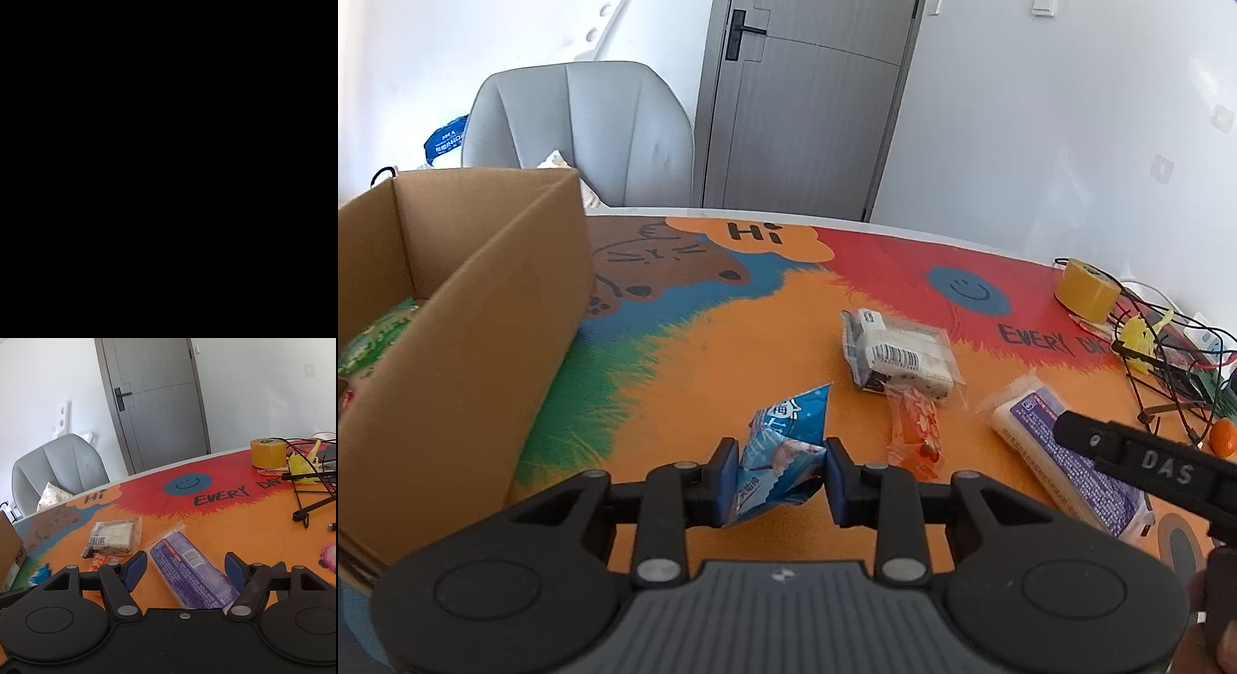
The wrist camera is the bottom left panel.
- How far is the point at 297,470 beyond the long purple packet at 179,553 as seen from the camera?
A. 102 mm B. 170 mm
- A
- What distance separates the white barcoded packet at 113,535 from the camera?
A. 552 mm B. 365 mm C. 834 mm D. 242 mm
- D
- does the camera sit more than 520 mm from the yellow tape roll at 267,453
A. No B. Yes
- A
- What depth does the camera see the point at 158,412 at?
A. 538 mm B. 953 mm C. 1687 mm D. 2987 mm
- C
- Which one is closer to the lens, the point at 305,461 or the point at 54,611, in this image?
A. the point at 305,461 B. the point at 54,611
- B
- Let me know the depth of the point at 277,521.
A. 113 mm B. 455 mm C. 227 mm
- C
